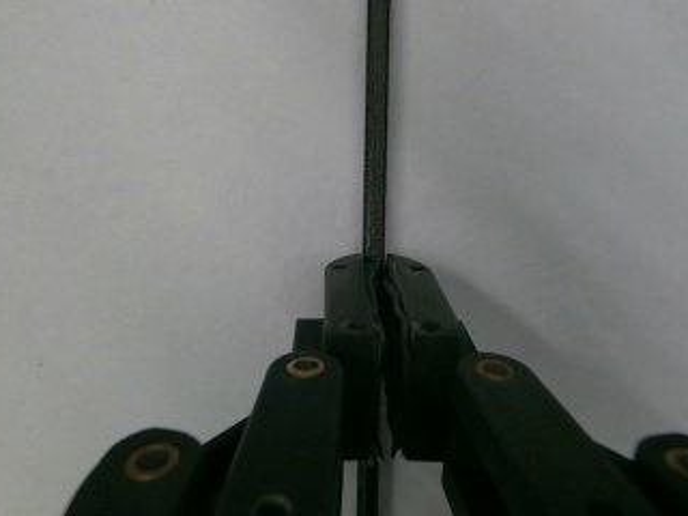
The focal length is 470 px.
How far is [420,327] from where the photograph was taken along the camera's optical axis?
70 millimetres

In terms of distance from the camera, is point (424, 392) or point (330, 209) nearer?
point (424, 392)

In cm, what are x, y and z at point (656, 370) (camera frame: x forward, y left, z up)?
(10.5, -6.9, -2.5)

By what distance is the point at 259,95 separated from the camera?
0.109 meters

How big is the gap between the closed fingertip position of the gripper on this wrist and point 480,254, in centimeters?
2.8

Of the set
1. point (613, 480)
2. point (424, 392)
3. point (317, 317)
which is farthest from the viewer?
point (317, 317)

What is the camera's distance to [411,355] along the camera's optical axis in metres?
0.070

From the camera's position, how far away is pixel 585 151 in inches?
4.18

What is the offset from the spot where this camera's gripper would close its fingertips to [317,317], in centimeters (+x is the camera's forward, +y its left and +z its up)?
(-1.2, 1.0, -0.6)

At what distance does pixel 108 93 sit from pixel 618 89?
0.118 m

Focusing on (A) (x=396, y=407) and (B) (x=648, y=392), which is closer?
(A) (x=396, y=407)

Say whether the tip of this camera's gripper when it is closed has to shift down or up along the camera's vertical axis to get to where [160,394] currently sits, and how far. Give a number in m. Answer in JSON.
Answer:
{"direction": "down", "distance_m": 0.026}

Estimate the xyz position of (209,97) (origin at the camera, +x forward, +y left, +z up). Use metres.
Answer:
(0.109, 0.032, 0.038)

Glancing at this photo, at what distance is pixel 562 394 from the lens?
105 mm

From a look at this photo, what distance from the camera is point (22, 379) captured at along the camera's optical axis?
109mm

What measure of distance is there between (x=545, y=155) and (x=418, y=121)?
2.9cm

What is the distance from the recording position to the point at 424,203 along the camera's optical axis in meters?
0.107

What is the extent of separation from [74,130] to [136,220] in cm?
2.7

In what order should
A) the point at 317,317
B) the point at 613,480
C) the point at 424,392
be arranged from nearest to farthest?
the point at 613,480 < the point at 424,392 < the point at 317,317

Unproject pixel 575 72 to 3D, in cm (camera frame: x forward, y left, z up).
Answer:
(10.7, -5.2, 4.2)

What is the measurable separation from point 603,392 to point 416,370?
0.059 meters

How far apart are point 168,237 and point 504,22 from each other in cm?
9.2

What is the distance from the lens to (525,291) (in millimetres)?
106

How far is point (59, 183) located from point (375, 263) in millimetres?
79

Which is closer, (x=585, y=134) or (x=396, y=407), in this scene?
(x=396, y=407)

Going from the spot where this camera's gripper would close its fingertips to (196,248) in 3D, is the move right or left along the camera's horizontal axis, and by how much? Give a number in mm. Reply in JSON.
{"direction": "left", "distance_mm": 39}

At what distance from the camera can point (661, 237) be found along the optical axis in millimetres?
105
